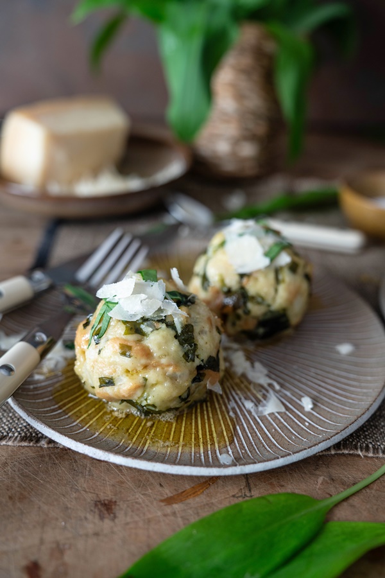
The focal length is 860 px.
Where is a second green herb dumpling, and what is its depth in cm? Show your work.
Position in the image: (253, 280)
Edges: (210, 241), (299, 321)
Apparent span = √((299 - 210)² + (321 - 241)²) = 120 px
Actual span ≈ 6.1 cm
Distance = focal length · actual span / apparent span = 860 · 6.1 / 120 = 43.7 cm
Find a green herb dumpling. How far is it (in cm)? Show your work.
Position in the image: (149, 346)
Edges: (75, 340), (221, 354)
Apparent span = √((221 - 75)² + (354 - 340)²) = 147 px
Actual span ≈ 6.5 cm
Distance = focal length · actual span / apparent span = 860 · 6.5 / 147 = 38.0 cm
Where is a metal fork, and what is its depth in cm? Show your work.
Position in the image: (112, 259)
Edges: (77, 282), (141, 241)
Apparent span = √((141 - 77)² + (282 - 241)²) = 76 px
Actual span ≈ 4.4 cm
Distance = focal length · actual span / apparent span = 860 · 4.4 / 76 = 49.8 cm
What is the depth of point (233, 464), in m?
0.36
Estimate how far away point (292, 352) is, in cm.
43.5
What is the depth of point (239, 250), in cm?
43.7
